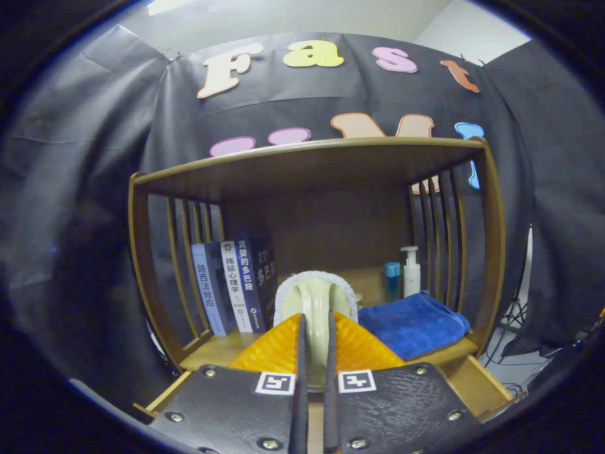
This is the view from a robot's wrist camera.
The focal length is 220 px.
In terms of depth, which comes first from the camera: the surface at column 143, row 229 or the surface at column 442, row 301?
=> The surface at column 143, row 229
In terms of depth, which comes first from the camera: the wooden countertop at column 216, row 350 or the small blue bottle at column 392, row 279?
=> The wooden countertop
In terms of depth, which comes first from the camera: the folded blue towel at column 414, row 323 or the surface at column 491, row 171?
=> The surface at column 491, row 171
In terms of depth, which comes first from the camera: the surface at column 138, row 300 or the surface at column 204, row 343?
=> The surface at column 204, row 343
